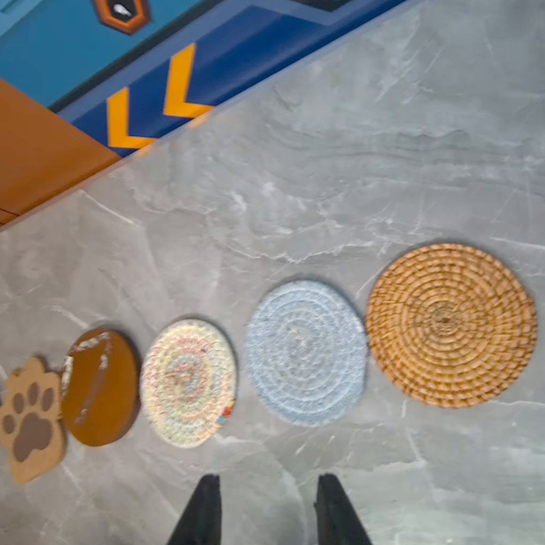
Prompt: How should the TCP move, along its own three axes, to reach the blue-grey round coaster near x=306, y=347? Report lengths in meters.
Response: 0.028 right, then 0.083 down, then 0.177 forward

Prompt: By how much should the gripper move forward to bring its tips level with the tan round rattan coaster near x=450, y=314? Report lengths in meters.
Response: 0.155

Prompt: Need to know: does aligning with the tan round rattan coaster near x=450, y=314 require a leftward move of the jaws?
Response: No.

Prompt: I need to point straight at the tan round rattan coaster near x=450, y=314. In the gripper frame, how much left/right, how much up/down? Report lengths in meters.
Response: 0.126 right, then 0.042 down

